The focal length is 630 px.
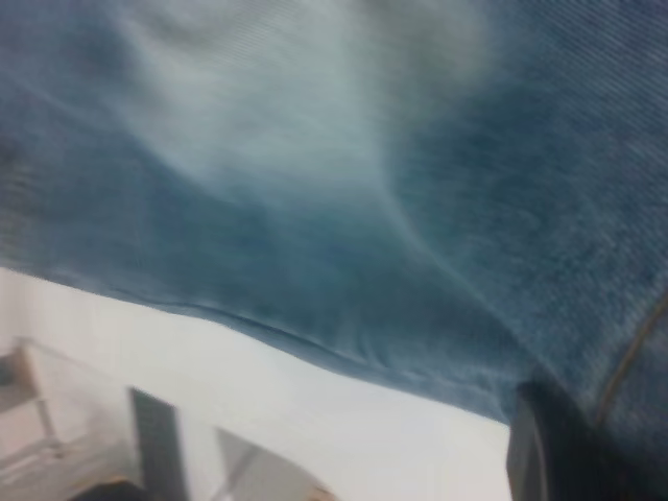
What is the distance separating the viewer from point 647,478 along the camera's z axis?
4.32 inches

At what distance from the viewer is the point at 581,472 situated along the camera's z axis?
3.58 inches

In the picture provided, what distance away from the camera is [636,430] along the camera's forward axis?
0.113m

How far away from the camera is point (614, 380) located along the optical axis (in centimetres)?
13.4

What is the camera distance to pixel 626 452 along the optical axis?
116 millimetres

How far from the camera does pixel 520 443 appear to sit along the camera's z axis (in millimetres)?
119

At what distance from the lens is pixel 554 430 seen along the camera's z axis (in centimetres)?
10.3

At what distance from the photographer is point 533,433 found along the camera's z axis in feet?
0.347

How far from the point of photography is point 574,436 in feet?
0.334
